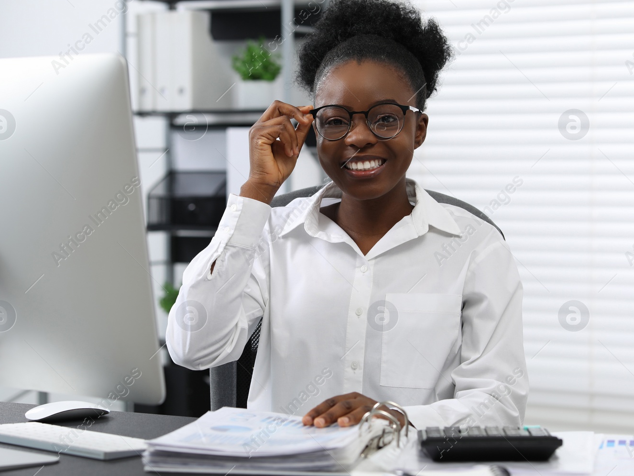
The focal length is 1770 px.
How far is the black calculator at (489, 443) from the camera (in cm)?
216.8
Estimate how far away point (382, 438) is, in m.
2.210
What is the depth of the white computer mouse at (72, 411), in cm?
238.7
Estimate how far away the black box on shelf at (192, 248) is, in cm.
472.5
